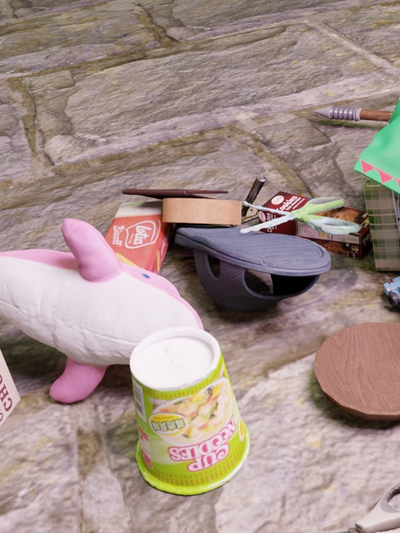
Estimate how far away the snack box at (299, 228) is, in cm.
82.2
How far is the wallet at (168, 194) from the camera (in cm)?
86.7
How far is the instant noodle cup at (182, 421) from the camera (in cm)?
55.0
